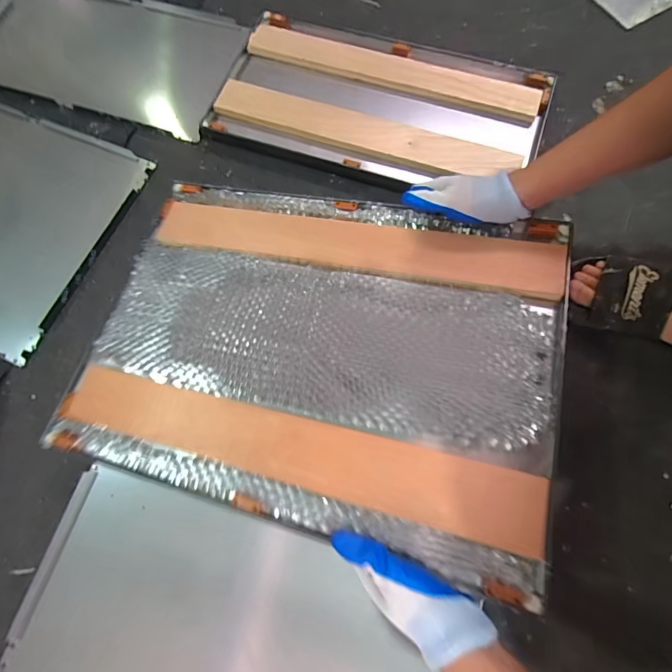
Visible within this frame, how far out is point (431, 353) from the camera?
0.43 metres

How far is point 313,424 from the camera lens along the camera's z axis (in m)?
0.41

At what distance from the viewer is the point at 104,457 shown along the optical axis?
0.45 m

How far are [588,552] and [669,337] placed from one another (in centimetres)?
29.9

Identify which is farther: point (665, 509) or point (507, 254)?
point (665, 509)

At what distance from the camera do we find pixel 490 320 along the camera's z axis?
42.6cm

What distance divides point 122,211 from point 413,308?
0.54 m

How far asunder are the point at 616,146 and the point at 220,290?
46.2 centimetres

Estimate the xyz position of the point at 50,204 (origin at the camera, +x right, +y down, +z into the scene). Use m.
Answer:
(-0.515, -0.237, 0.684)

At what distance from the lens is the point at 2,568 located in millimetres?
511

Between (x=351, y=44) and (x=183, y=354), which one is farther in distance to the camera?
(x=351, y=44)

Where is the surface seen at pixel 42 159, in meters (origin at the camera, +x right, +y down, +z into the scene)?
(-0.540, -0.324, 0.698)

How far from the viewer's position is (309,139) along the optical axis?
0.66 metres

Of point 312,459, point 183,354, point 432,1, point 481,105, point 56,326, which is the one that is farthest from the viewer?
point 432,1

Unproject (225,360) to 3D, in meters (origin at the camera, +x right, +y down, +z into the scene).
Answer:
(-0.137, 0.030, 0.469)

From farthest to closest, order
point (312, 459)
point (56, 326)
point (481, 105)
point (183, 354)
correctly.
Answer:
point (481, 105), point (56, 326), point (183, 354), point (312, 459)

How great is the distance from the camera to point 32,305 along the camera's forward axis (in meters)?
0.63

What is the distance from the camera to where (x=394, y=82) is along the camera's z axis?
67.6 centimetres

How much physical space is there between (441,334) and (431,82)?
510 mm

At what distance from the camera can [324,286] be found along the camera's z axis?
18.84 inches

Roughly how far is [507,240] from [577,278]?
7.31 inches

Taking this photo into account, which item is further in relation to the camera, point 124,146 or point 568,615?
point 124,146

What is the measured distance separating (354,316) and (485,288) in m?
0.15
